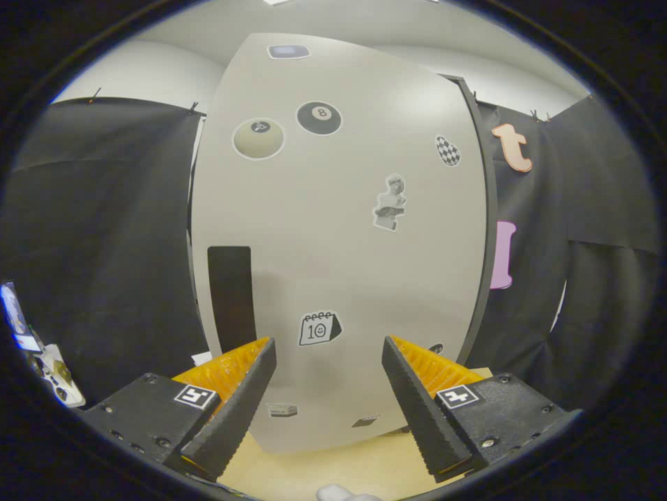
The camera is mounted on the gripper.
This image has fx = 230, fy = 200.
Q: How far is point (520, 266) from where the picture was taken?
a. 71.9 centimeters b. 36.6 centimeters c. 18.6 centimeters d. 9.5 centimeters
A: a
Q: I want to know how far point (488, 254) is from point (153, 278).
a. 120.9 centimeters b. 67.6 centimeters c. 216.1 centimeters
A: a
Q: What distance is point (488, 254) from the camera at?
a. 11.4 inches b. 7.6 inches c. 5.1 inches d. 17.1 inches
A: a
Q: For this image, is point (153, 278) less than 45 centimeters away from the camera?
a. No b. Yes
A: a
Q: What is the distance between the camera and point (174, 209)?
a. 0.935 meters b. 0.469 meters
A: a
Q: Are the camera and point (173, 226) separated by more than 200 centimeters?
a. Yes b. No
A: b
